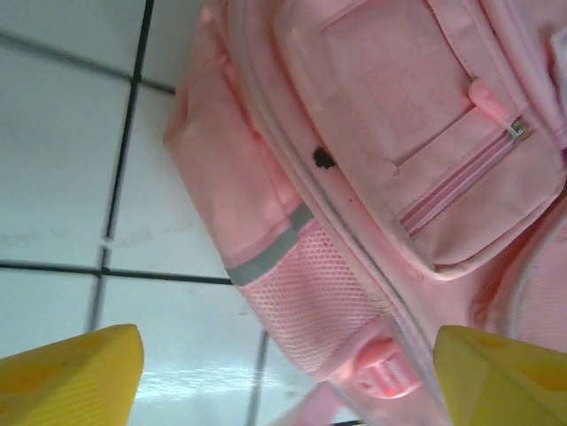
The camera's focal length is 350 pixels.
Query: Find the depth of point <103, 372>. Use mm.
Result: 75
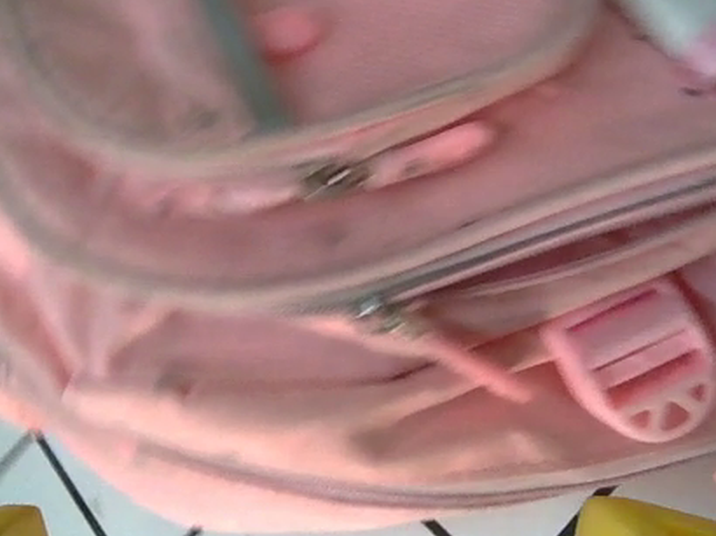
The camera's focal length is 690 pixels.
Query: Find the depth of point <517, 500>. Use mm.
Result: 181
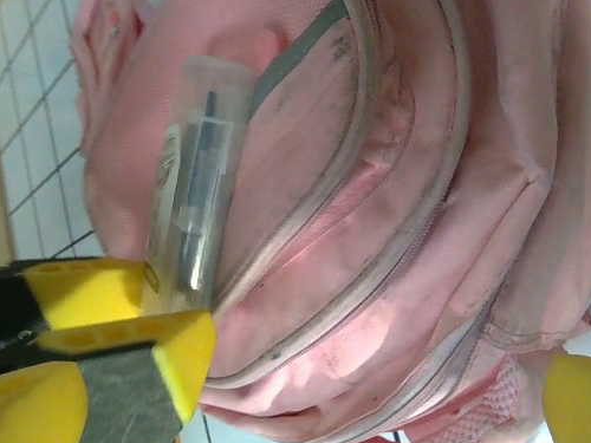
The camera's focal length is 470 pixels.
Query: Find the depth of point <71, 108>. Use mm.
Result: 554
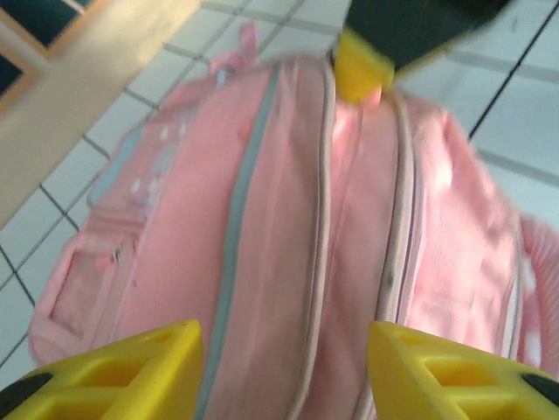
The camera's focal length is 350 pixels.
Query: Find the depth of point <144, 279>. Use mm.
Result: 234
